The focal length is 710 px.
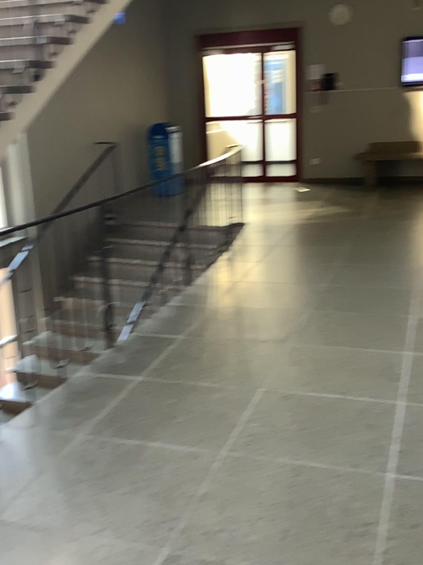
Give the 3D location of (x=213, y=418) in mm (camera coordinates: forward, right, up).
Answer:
(3377, 7, -645)

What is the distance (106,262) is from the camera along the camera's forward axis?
4678 mm

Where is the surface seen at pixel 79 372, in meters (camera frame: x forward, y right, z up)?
(3.94, -0.73, -0.50)

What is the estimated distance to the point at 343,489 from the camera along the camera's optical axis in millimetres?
2749

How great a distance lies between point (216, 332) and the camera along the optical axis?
4.54 m

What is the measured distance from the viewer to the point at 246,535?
2.50 m

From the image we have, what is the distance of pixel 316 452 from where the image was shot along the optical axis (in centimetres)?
303

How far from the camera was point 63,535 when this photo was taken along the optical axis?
254 cm

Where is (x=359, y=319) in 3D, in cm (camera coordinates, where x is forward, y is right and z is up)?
(469, 98, -24)

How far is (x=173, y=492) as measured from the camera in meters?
2.78

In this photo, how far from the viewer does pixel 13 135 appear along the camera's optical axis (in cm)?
467

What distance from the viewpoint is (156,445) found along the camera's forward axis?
315 centimetres

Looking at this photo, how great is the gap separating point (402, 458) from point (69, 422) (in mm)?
1531
